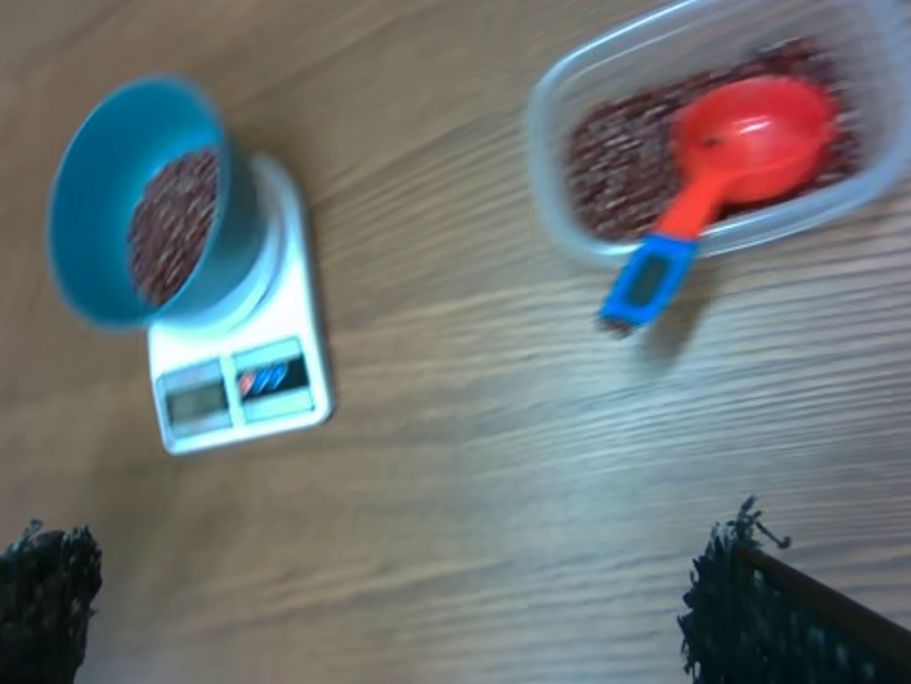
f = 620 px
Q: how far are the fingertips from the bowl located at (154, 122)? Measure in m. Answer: roughly 0.433 meters
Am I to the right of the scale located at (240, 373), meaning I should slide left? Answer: Yep
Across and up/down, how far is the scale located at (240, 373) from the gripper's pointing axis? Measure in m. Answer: Go 0.120 meters to the left and 0.139 meters down.
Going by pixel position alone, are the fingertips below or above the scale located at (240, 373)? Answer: The fingertips appear below the scale located at (240, 373) in the shot.
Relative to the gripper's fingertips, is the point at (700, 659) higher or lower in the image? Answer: In the image, the point at (700, 659) appears lower than the gripper's fingertips.
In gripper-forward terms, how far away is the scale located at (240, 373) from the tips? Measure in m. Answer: Close to 0.327 meters.
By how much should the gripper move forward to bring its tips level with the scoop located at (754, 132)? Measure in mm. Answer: 248 millimeters along the approach axis.
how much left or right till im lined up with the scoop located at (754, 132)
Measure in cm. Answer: Maybe 17.4 centimeters to the right.
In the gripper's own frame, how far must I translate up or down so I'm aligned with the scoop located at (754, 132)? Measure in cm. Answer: The gripper should go 3.9 centimeters up.
